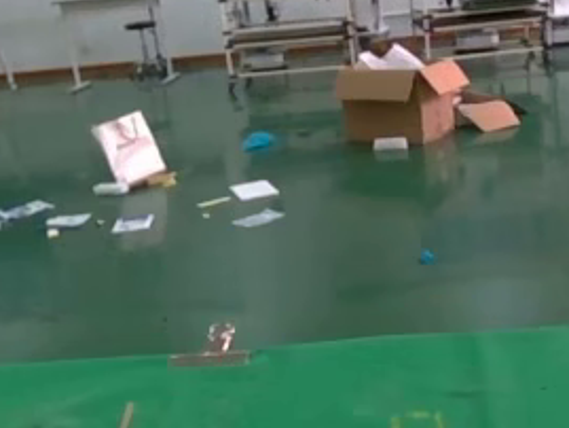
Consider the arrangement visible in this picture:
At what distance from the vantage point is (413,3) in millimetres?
6568

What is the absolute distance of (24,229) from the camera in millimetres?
3899

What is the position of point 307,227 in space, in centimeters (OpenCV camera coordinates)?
(10.5, 5.7, 349.0)

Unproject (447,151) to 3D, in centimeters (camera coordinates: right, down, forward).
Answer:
(87.2, -33.4, 436.4)

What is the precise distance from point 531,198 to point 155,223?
1.66 meters

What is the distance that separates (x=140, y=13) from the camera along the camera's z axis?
23.992 ft

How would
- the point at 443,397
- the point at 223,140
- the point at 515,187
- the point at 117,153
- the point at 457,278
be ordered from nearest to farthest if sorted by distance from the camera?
the point at 443,397, the point at 457,278, the point at 515,187, the point at 117,153, the point at 223,140

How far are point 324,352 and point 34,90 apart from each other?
698.5 centimetres

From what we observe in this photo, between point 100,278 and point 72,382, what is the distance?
8.182 ft

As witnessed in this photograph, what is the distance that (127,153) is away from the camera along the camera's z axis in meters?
4.05

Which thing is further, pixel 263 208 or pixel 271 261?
pixel 263 208

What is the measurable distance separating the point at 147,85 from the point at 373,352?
648.9cm

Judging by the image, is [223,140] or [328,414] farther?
[223,140]

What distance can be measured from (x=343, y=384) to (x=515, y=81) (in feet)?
18.24

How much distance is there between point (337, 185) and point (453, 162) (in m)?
0.65

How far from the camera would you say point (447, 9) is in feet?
21.68

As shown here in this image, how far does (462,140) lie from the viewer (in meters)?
4.52

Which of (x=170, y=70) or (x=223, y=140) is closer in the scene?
(x=223, y=140)

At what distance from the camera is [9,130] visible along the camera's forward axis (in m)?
5.97

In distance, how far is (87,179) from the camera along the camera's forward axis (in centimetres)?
458.5

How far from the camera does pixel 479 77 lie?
6184 mm

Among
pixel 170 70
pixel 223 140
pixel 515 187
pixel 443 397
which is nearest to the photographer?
pixel 443 397

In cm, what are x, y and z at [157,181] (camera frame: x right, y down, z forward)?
(-60.8, -16.2, 420.7)
